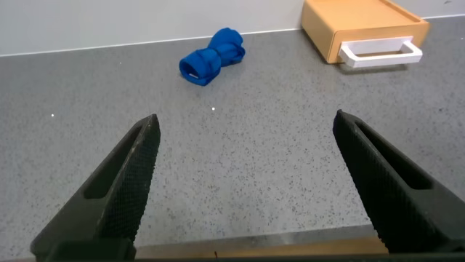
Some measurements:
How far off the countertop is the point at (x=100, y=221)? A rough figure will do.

22 cm

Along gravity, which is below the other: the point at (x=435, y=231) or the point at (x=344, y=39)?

the point at (x=344, y=39)

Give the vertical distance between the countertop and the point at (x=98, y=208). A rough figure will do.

22 cm

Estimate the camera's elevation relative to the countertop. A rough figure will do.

28 cm

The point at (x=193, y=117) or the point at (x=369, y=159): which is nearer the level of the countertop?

the point at (x=193, y=117)

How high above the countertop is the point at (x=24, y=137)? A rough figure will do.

0 cm

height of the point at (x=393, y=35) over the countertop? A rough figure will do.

6 cm

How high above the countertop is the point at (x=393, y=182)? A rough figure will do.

21 cm

